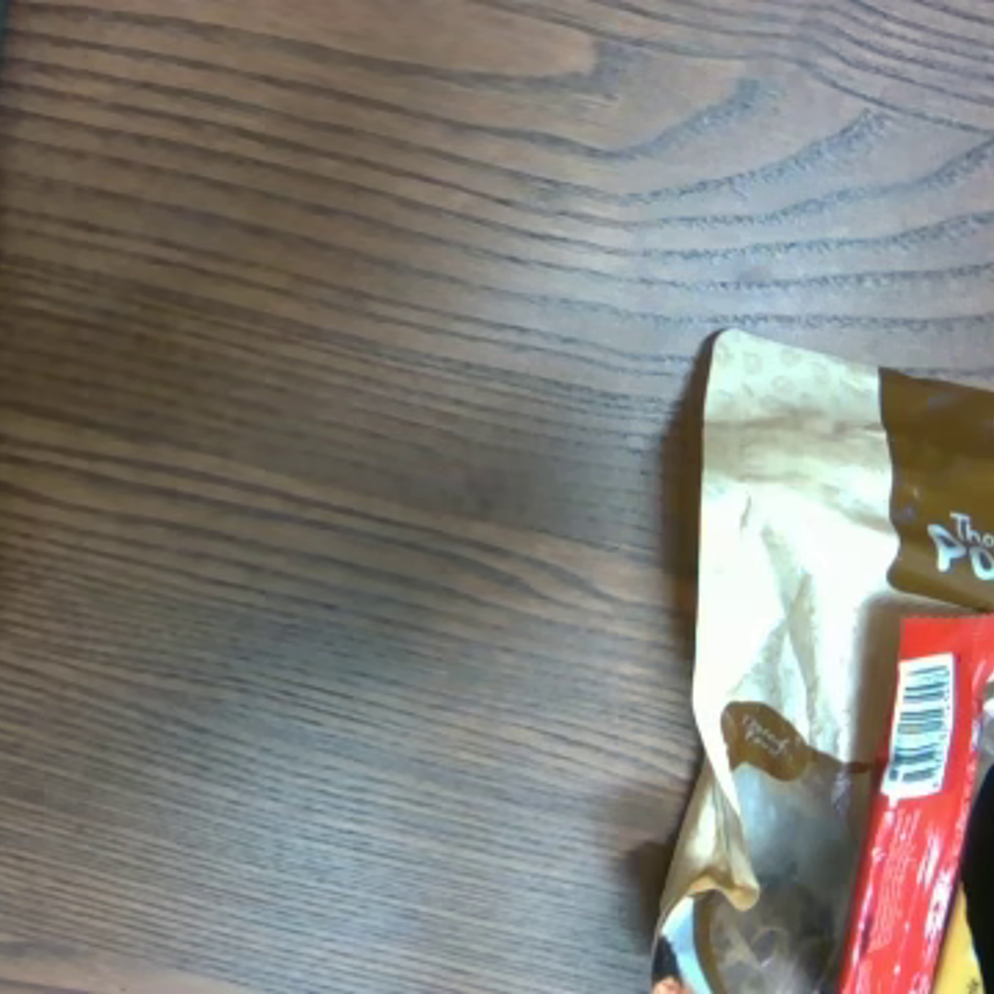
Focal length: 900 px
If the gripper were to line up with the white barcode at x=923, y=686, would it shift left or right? Right for the white barcode at x=923, y=686.
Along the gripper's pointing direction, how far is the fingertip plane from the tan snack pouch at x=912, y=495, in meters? The tan snack pouch at x=912, y=495: 0.123 meters.
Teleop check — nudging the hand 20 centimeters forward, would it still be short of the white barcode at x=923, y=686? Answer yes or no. no
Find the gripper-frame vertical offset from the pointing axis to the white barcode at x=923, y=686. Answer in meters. In gripper coordinates, the vertical correction needed to align with the white barcode at x=923, y=686 is 0.052 meters down.
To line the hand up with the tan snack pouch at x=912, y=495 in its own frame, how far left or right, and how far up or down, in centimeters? Move the gripper 11.3 centimeters to the right and 2.1 centimeters down.
